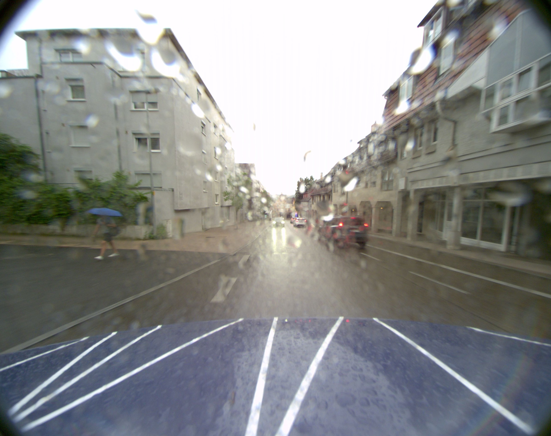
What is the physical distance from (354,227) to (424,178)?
6.05 m

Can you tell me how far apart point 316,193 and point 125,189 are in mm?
36611

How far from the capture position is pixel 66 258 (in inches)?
285

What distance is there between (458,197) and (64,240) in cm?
1963

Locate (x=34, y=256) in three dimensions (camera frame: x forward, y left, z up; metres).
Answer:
(7.14, 8.92, -1.35)

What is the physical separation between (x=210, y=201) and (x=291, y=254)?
47.6ft

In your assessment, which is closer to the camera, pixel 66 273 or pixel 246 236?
pixel 66 273

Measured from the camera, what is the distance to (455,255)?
8576 millimetres

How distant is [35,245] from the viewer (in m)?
8.87

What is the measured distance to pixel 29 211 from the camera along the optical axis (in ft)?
33.7

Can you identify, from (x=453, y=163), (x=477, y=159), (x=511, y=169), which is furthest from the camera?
(x=453, y=163)

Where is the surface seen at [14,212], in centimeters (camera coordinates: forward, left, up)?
(1020, 1384, 39)

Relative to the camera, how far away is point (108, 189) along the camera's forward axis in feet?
34.2

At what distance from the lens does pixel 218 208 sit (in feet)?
78.6

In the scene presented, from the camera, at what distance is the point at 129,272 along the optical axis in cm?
584

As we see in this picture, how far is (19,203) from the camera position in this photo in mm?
10170

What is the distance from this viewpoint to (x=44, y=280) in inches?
191

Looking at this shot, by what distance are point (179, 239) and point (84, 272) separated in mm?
6874

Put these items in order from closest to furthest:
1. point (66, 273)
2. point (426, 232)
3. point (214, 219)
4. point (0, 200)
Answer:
1. point (66, 273)
2. point (0, 200)
3. point (426, 232)
4. point (214, 219)

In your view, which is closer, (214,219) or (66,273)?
(66,273)

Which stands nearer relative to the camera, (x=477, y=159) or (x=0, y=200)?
(x=477, y=159)

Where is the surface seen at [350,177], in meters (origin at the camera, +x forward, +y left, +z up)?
(24.84, -9.43, 5.53)

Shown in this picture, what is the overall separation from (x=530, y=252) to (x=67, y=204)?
2260 cm
